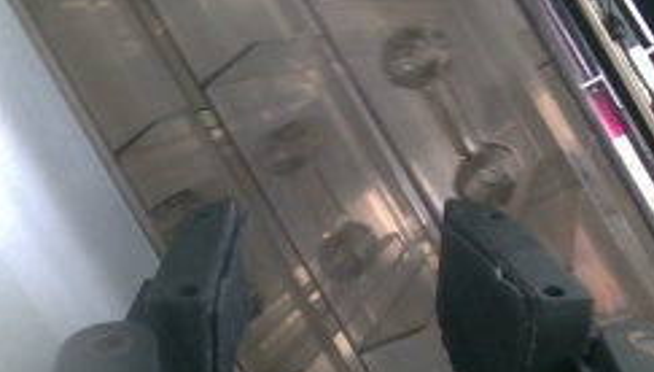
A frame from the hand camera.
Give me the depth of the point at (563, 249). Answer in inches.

Close to 4.1 in.

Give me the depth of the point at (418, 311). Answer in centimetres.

12.4 cm, roughly.

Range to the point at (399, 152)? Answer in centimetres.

Close to 11.7 cm.

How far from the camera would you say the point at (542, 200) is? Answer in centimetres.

That's 10.9 cm.

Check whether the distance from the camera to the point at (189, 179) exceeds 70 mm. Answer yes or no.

Yes.

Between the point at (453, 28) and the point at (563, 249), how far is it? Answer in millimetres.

44 mm or so.

